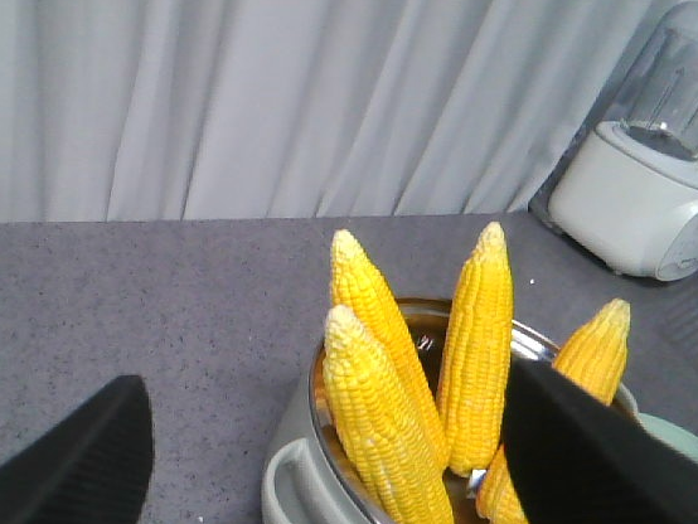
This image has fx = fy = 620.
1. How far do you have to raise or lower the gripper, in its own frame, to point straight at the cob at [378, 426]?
down 0.138 meters
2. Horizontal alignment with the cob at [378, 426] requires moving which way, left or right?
right
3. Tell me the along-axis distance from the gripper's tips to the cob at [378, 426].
0.176 meters
